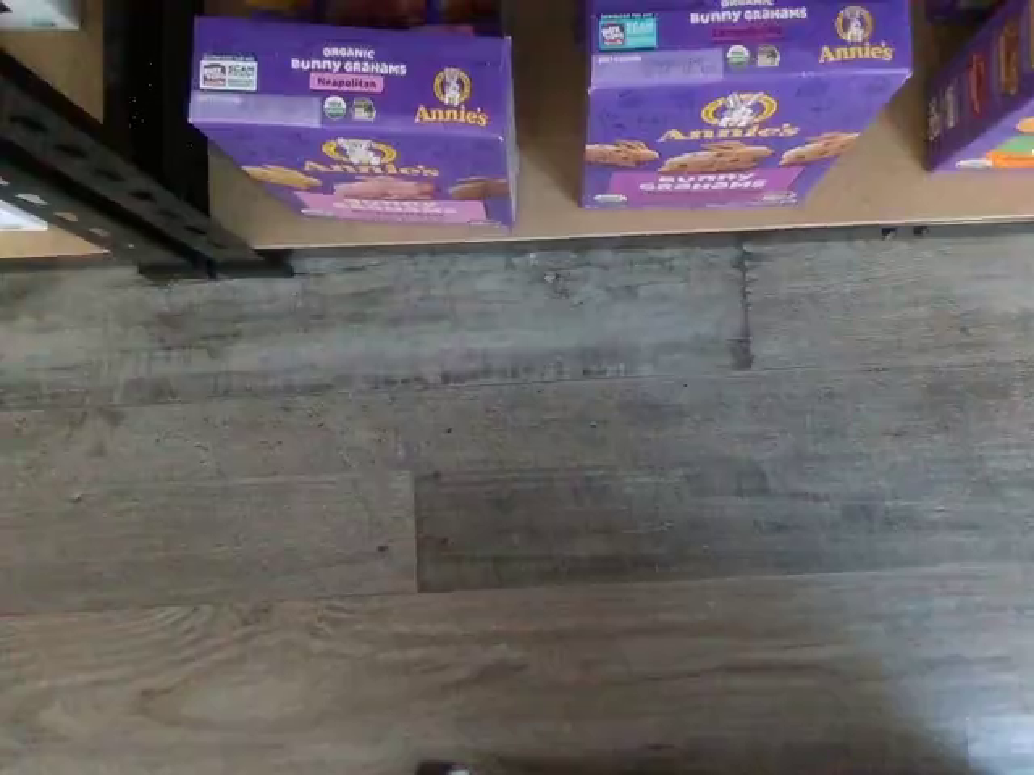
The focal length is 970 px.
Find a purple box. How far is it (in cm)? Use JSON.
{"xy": [364, 125], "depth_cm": 42.2}
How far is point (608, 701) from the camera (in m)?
0.665
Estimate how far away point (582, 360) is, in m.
0.684
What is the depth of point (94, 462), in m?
0.689
